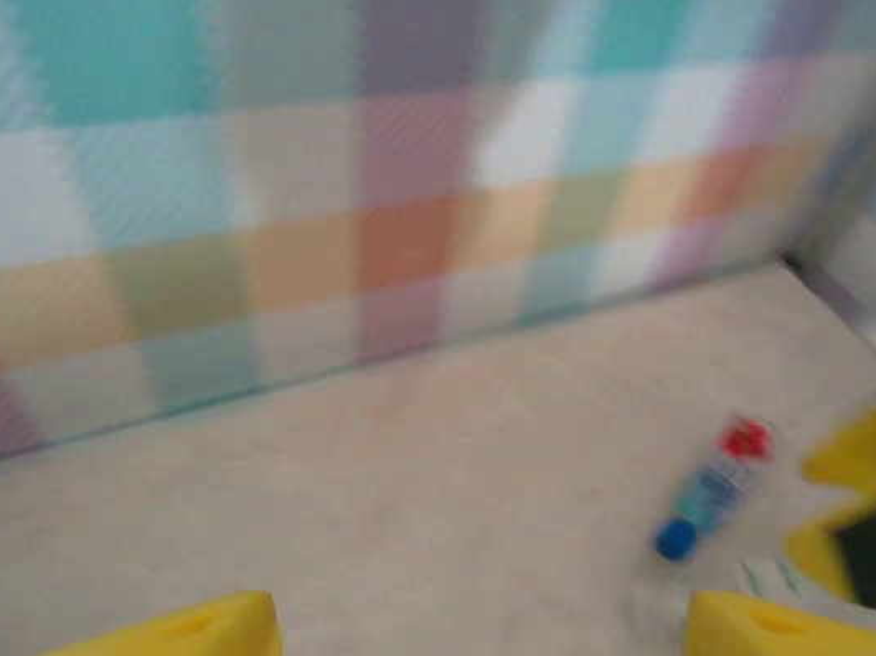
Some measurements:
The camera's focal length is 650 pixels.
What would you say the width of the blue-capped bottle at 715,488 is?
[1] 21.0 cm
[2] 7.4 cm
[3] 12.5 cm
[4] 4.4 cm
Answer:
[4]
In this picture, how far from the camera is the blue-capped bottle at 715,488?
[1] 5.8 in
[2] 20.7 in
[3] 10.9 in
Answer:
[2]
